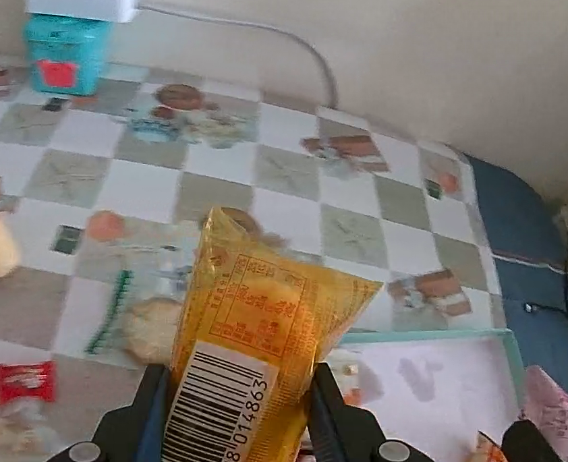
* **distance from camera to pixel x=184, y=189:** 35.2 cm
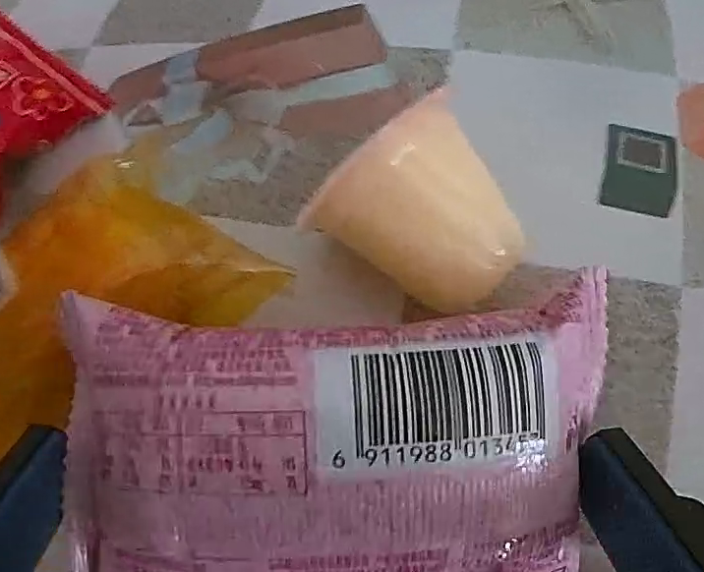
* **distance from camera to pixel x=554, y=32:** 15.9 cm
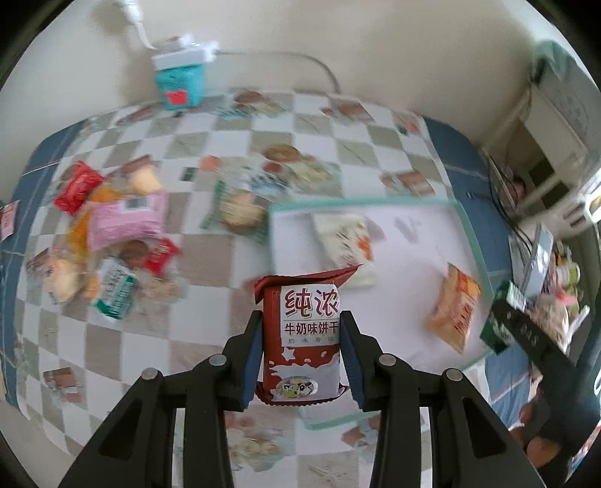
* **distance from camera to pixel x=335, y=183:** 29.6 cm
